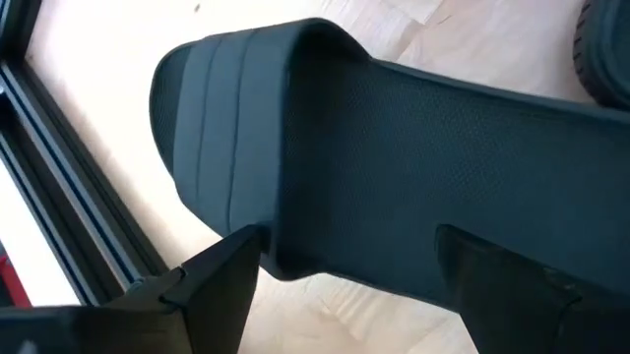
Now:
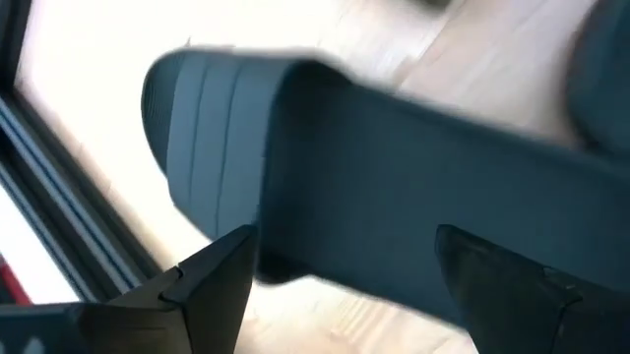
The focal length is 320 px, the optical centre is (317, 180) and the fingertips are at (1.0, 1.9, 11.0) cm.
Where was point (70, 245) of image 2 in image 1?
[70, 233]
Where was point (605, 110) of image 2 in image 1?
[627, 55]
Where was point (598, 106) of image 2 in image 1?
[617, 51]
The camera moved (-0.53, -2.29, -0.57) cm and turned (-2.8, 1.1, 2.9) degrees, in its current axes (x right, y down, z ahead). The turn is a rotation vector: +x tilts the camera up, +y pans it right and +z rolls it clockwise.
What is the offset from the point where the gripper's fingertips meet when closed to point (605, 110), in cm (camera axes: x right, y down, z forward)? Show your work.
Same point in image 1: (627, 55)
Lens distortion: small
Without the rotation = (627, 55) rotated by (2.8, -1.1, -2.9) degrees = (615, 24)
Parallax in y = 24 − 110 = -86 px
Pixels from centre = 24 − 180 = -156 px
Depth = (focal length × move down − pixels from centre × move ahead) / parallax = (320 × (-2.29) − (-156) × (-0.57)) / (-86) = (-732.8 − 88.92) / (-86) = -821.72 / (-86) = 9.6 cm
Right of the camera = (x − centre x) × depth / focal length = (605 − 317) × 9.6 / 320 = 8.6 cm
Down from the camera = (y − centre y) × depth / focal length = (110 − 180) × 9.6 / 320 = -2.1 cm
Offset = (right, down, depth) − fingertips = (8.6, -2.1, 9.6) − (1.0, 1.9, 11.0) = (7.6, -4.0, -1.4) cm
Would the fingertips close on that exact spot? no
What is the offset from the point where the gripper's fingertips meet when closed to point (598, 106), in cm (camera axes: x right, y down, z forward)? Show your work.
Same point in image 1: (617, 51)
Lens distortion: small
Without the rotation = (617, 51) rotated by (2.8, -1.1, -2.9) degrees = (605, 20)
Parallax in y = 20 − 106 = -86 px
Pixels from centre = 20 − 180 = -160 px
Depth = (focal length × move down − pixels from centre × move ahead) / parallax = (320 × (-2.29) − (-160) × (-0.57)) / (-86) = (-732.8 − 91.2) / (-86) = -824 / (-86) = 9.6 cm
Right of the camera = (x − centre x) × depth / focal length = (598 − 317) × 9.6 / 320 = 8.4 cm
Down from the camera = (y − centre y) × depth / focal length = (106 − 180) × 9.6 / 320 = -2.2 cm
Offset = (right, down, depth) − fingertips = (8.4, -2.2, 9.6) − (1.0, 1.9, 11.0) = (7.4, -4.1, -1.4) cm
Would the fingertips close on that exact spot? no
